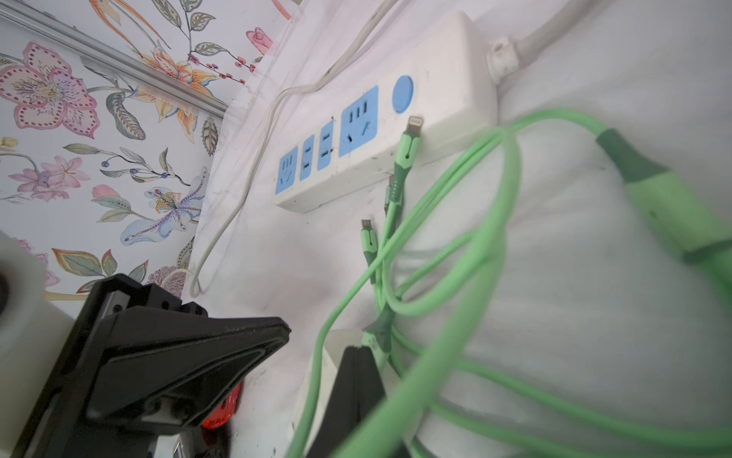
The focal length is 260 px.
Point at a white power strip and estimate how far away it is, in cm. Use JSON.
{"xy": [435, 84], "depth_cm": 11.2}
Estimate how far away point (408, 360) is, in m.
0.123
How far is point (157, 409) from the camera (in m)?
0.120
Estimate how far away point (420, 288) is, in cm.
12.7
